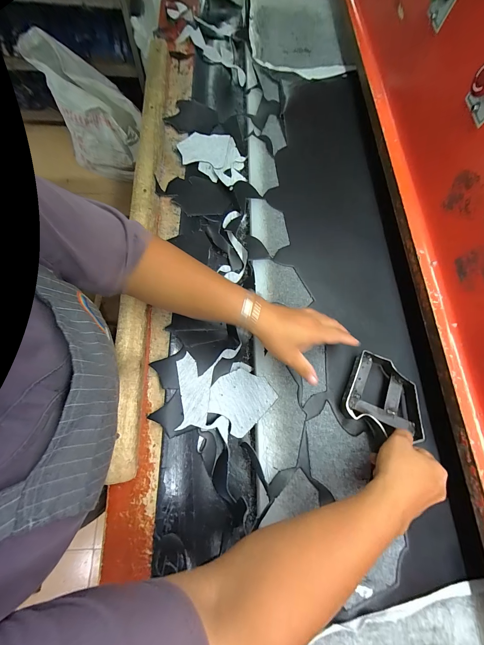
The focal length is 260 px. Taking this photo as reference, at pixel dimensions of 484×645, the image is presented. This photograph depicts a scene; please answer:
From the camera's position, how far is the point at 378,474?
0.30 metres

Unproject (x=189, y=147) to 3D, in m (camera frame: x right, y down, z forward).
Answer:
(-0.115, -0.383, 0.560)

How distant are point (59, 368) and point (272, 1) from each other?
1.10m

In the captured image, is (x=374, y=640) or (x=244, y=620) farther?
(x=374, y=640)

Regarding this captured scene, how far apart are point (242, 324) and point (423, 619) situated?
0.46m

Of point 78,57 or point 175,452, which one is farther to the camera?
point 78,57

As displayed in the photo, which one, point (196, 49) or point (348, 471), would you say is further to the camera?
point (196, 49)

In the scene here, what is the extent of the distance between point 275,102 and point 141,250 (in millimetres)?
557

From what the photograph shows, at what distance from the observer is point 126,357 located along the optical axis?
1.285 feet

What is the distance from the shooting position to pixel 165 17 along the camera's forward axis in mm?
660

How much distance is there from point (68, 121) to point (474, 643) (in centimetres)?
201.9

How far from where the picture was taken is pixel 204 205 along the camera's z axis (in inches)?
21.18

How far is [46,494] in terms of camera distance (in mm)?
186

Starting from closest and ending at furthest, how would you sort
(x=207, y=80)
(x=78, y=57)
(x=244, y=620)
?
(x=244, y=620)
(x=207, y=80)
(x=78, y=57)

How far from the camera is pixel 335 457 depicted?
0.39 meters

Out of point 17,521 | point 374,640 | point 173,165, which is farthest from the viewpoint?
point 173,165

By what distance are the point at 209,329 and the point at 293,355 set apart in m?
0.18

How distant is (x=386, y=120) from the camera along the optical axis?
0.51 meters

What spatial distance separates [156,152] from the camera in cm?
53.5

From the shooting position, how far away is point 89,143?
4.254 ft

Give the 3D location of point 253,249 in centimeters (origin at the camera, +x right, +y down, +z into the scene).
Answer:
(2.2, -14.6, 51.1)

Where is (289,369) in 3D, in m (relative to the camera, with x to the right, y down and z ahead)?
(0.079, 0.079, 0.428)

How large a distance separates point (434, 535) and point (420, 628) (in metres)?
0.11
